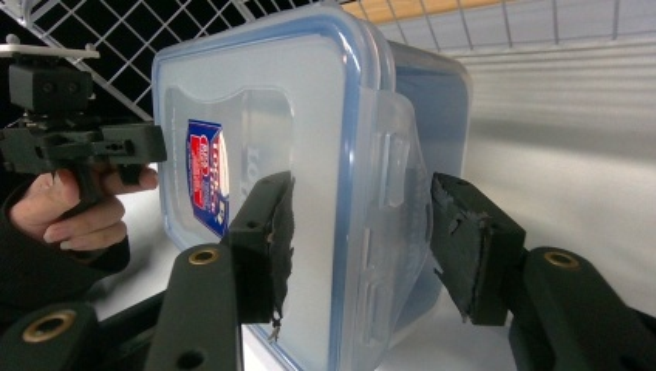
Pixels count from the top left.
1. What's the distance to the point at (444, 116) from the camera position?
~109 mm
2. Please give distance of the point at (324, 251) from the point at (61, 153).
~217 mm
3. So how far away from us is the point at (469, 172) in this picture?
~174 mm
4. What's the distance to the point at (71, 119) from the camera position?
~257 mm
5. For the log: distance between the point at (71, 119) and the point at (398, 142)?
~280 mm
